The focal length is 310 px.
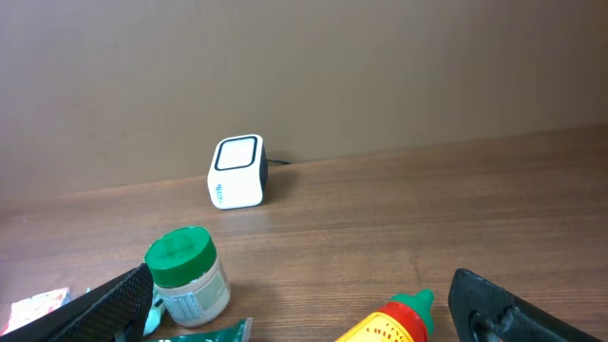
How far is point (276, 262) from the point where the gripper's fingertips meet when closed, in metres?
0.298

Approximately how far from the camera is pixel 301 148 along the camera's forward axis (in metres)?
0.629

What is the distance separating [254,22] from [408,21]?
260 mm

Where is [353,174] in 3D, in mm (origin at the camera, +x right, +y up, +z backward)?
(94, -8, -551)

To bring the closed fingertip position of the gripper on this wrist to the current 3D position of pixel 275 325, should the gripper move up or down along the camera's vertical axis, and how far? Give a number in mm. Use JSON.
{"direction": "down", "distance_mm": 117}

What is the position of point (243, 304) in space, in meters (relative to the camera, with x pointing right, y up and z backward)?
(-0.062, -0.145, -0.330)

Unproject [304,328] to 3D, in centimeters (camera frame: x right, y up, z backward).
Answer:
(0.3, -15.0, -29.1)

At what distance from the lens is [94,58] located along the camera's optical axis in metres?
0.585

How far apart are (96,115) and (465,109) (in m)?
0.733

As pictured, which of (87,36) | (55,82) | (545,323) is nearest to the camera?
(545,323)

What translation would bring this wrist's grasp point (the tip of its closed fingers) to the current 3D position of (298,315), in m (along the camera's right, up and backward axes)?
(-0.002, -0.110, -0.210)

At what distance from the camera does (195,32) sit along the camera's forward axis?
21.54 inches

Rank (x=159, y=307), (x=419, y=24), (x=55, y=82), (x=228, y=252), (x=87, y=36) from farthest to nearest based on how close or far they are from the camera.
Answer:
(x=55, y=82) > (x=87, y=36) > (x=419, y=24) > (x=228, y=252) > (x=159, y=307)

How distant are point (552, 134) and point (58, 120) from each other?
97.9 centimetres

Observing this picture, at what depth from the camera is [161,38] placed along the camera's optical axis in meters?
0.557

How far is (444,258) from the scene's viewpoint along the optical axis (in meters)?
0.336

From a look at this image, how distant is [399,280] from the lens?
0.322 metres

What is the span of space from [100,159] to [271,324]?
597 mm

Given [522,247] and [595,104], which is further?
[595,104]

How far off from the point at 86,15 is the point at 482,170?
73.3 cm

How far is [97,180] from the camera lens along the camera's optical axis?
0.714 m

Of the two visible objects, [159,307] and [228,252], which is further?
[228,252]

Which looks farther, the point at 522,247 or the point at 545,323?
the point at 522,247

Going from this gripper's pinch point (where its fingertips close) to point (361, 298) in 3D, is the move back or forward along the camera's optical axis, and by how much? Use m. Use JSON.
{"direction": "forward", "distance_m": 0.215}

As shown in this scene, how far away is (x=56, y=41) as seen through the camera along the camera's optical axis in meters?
0.577

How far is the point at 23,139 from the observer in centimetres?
68.0

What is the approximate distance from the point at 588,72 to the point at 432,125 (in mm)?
258
